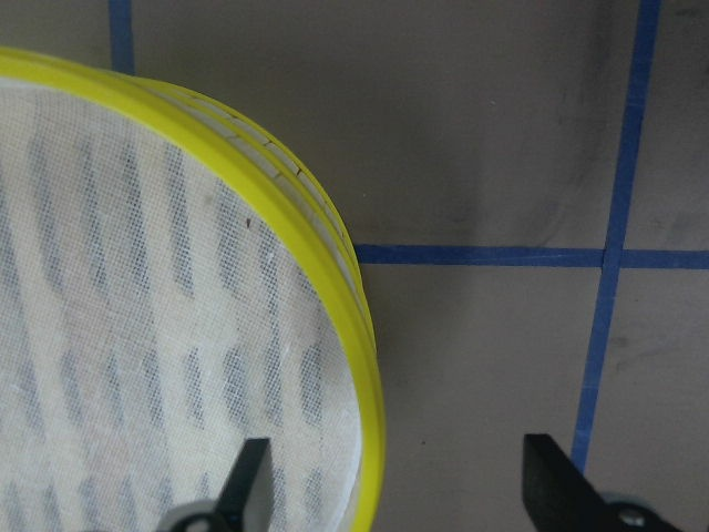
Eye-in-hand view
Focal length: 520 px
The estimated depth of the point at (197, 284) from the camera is 17.1 centimeters.
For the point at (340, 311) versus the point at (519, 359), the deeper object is the point at (519, 359).
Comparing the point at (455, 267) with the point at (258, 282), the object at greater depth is the point at (455, 267).
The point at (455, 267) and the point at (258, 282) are 12.6 centimeters apart.
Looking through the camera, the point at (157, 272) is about 17.0 centimeters away.
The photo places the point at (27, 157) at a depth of 15.3 centimeters.
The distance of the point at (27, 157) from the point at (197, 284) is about 6.2 centimeters.
